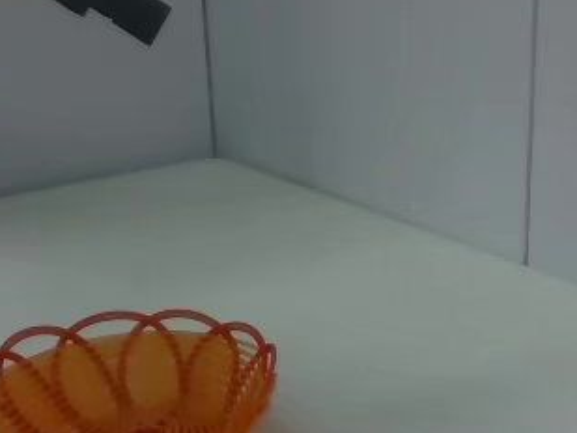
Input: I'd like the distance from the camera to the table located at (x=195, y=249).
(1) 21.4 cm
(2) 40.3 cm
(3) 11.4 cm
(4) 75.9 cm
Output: 4
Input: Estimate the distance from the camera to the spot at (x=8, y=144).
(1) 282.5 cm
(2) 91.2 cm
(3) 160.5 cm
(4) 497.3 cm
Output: 2
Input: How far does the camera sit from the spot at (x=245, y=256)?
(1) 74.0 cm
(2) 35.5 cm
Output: 1
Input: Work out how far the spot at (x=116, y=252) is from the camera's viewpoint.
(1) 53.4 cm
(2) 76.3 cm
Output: 2
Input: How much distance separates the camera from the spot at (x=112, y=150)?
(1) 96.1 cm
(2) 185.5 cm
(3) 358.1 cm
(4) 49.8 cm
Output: 1
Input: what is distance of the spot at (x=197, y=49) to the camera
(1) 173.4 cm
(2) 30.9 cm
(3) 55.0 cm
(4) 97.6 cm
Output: 4
